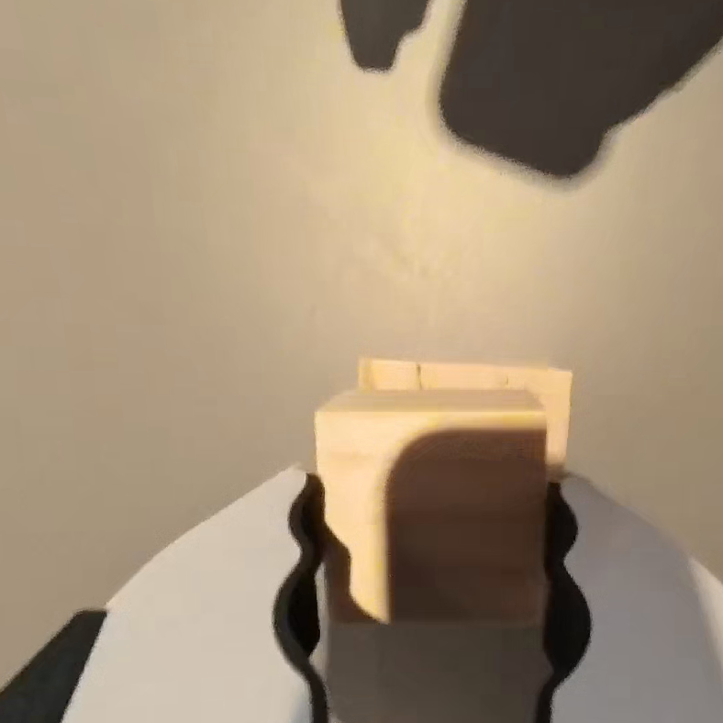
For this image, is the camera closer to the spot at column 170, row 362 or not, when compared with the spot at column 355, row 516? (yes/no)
no
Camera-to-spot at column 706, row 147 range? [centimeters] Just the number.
21.5
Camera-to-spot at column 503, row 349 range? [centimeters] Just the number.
22.3
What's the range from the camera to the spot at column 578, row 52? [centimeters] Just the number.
22.1
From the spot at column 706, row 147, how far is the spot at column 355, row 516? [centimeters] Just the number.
15.7
